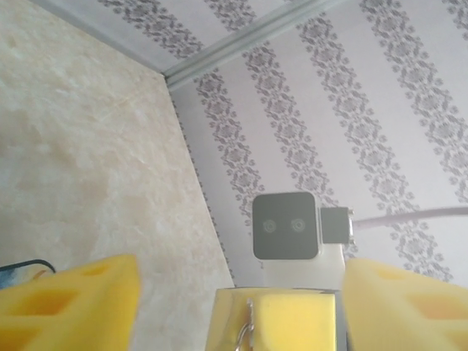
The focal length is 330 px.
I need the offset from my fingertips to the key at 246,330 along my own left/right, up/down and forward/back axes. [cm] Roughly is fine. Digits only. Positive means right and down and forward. (+0, +3, +0)
